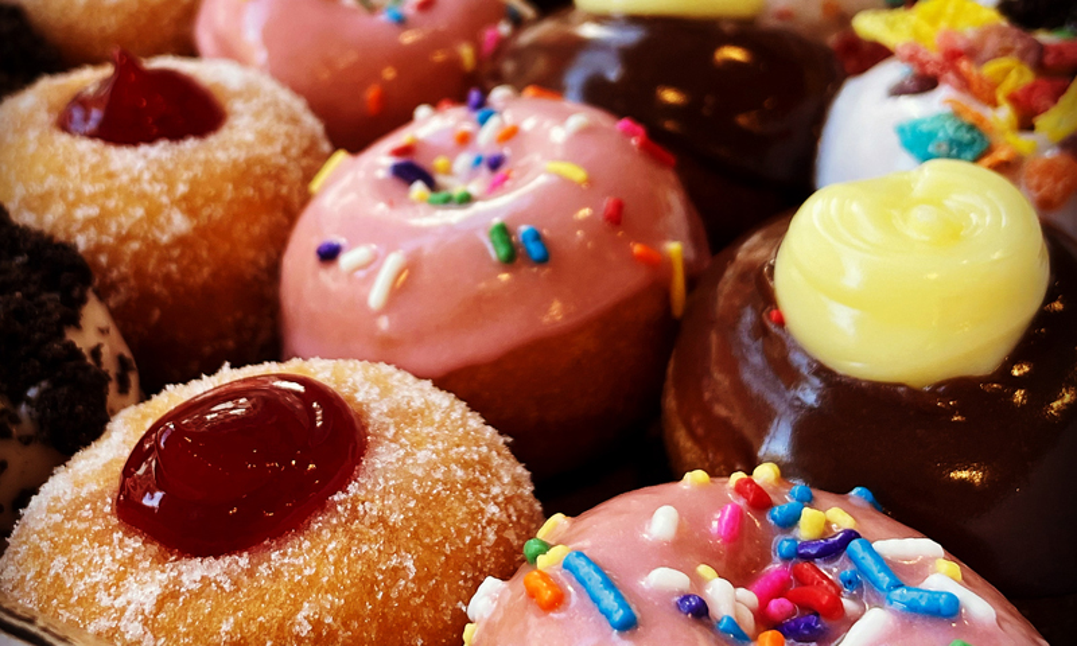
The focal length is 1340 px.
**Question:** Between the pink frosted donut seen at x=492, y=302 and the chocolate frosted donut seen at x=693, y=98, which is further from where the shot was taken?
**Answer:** chocolate frosted donut

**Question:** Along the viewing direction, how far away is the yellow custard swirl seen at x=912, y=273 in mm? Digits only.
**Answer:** 214

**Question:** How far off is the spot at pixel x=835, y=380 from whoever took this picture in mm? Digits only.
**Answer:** 220

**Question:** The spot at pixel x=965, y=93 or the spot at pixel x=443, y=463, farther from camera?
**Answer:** spot at pixel x=965, y=93

